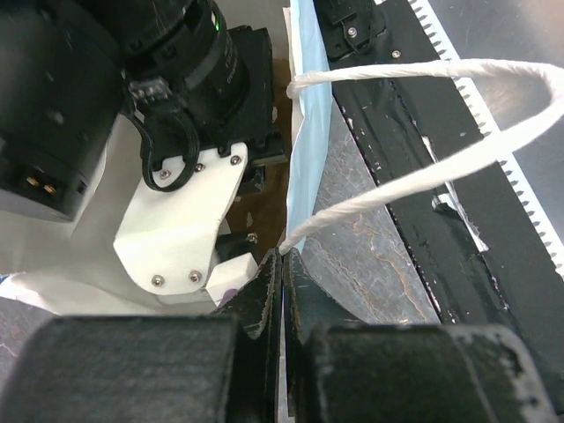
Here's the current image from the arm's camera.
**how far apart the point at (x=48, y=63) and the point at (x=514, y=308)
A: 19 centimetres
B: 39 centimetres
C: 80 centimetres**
B

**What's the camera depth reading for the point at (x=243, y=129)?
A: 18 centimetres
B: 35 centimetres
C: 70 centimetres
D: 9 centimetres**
A

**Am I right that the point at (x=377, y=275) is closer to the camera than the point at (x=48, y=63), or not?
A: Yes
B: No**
B

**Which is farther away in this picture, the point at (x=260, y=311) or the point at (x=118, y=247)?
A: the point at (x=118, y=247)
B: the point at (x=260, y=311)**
A

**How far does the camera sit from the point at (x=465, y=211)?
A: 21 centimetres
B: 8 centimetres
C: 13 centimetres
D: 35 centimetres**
D

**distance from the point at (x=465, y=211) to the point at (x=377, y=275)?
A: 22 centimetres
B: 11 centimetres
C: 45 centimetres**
B

